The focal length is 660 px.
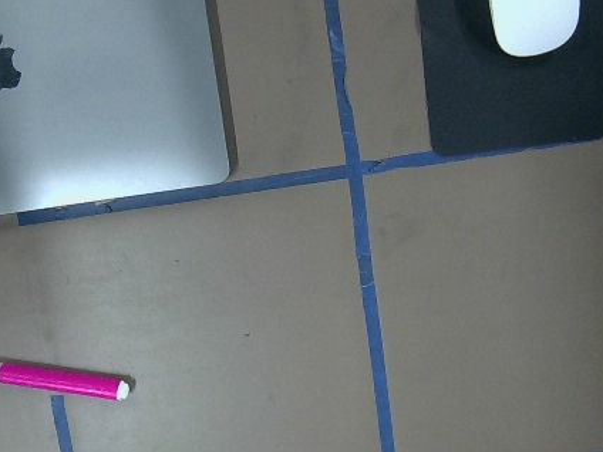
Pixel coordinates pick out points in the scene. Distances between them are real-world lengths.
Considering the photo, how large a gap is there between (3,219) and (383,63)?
0.981ft

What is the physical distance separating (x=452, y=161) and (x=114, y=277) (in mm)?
261

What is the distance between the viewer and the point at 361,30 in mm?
473

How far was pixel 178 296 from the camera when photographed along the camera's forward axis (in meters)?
0.489

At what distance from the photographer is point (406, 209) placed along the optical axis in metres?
0.483

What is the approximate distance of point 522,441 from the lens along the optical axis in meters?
0.497

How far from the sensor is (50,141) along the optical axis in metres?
0.472

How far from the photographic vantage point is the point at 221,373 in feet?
1.620

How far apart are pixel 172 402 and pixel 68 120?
0.731ft

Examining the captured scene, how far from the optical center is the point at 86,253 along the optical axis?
0.487 meters

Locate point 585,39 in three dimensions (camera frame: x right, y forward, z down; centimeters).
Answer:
(19.5, 47.2, -12.8)

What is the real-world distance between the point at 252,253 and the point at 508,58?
225mm

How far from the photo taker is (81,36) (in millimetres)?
466

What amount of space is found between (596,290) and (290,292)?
0.222 meters

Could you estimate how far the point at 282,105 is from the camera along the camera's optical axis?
47.8 centimetres

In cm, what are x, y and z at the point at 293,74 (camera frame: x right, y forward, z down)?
(-0.6, 47.6, -10.7)

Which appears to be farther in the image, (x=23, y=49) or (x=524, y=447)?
(x=524, y=447)

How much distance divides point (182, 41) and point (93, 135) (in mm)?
92

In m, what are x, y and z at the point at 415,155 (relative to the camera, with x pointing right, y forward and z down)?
(0.081, 0.480, -0.050)
